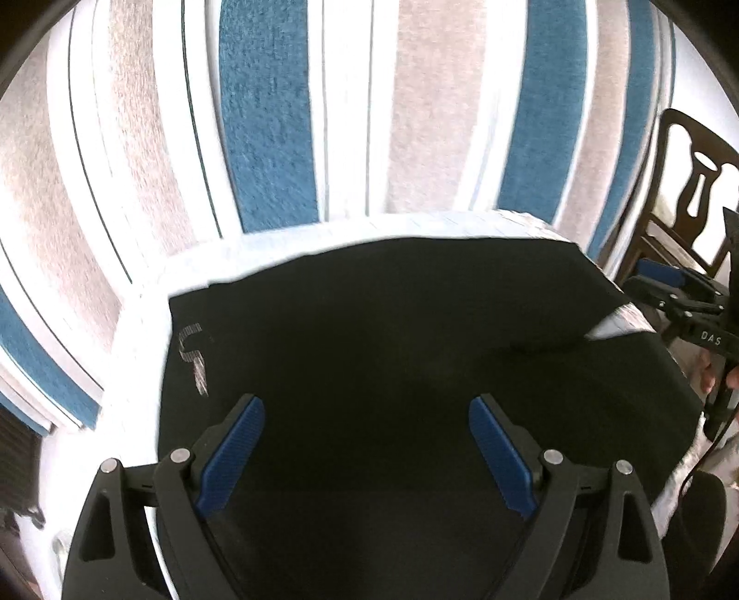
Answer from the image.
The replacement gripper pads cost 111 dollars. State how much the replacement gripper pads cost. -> The replacement gripper pads cost 111 dollars.
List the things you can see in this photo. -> Black cloth, striped curtain, wooden chair, two grippers, white surface
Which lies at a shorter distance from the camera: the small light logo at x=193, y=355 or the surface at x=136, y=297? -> the small light logo at x=193, y=355
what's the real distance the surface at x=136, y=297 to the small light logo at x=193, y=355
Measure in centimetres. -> 18.1 centimetres
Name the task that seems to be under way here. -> Folding or spreading a black cloth
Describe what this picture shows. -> A gripper with blue-padded fingers is held over a black cloth on a white surface, with a striped curtain behind it and another gripper and a dark wooden chair at the right.
